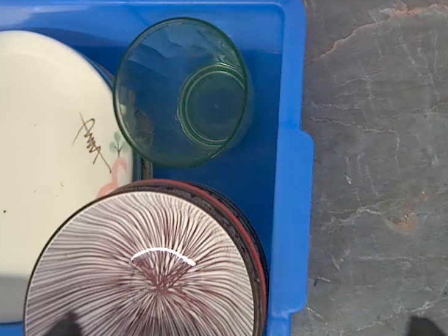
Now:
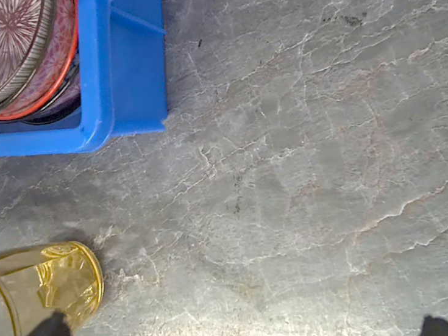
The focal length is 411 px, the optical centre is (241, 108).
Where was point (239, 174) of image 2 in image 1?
out of view
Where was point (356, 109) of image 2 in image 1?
out of view
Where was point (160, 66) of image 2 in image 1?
hidden
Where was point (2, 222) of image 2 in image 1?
out of view
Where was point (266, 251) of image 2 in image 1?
out of view
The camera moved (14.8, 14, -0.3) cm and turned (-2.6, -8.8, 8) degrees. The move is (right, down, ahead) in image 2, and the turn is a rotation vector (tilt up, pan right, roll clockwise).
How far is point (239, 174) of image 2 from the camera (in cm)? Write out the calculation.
Match in image 1: out of view, so can't triangulate
Depth ≈ 28.9 cm
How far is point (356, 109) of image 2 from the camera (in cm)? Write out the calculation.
Match in image 1: out of view, so can't triangulate
Depth ≈ 26.4 cm
